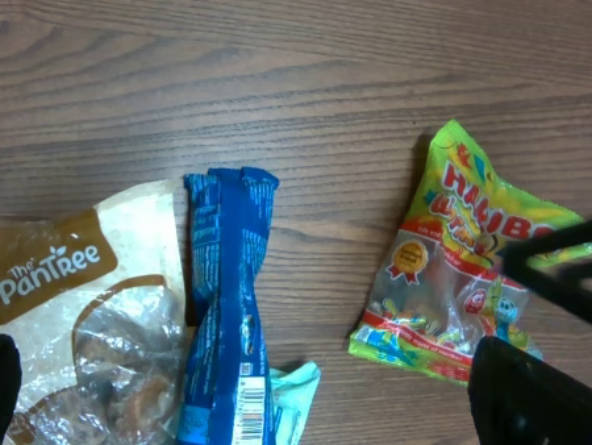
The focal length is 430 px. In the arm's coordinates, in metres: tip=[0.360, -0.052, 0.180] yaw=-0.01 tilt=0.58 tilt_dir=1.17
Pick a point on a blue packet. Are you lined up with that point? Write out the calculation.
Blue packet: pixel (226, 407)
Where the gripper would land: (168, 287)
Error right in the picture ≈ 0.027 m
Error up in the picture ≈ -0.055 m
Picture right, in the arm's axes = (cos(yaw), sin(yaw)) = (cos(-0.01), sin(-0.01)) = (1.000, -0.010)
Picture up, in the arm's axes = (-sin(yaw), cos(yaw)) = (0.010, 1.000)
Move = error right × picture right + error up × picture up = 0.027 × (1.000, -0.010) + (-0.055) × (0.010, 1.000) = (0.026, -0.055) m
Goal = tip + move = (0.360, -0.052) + (0.026, -0.055) = (0.386, -0.107) m
Distance to move = √(0.026² + (-0.055)²) = 0.061 m
Lined up (within 0.02 m)? 0.061 ≥ 0.02, so no
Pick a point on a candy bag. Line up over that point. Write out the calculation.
Candy bag: pixel (442, 300)
Where the gripper would land: (168, 287)
Error right in the picture ≈ 0.185 m
Error up in the picture ≈ -0.011 m
Picture right, in the arm's axes = (cos(yaw), sin(yaw)) = (cos(-0.01), sin(-0.01)) = (1.000, -0.010)
Picture up, in the arm's axes = (-sin(yaw), cos(yaw)) = (0.010, 1.000)
Move = error right × picture right + error up × picture up = 0.185 × (1.000, -0.010) + (-0.011) × (0.010, 1.000) = (0.185, -0.013) m
Goal = tip + move = (0.360, -0.052) + (0.185, -0.013) = (0.545, -0.065) m
Distance to move = √(0.185² + (-0.013)²) = 0.185 m
Lined up to begin with (within 0.02 m)? 0.185 ≥ 0.02, so no
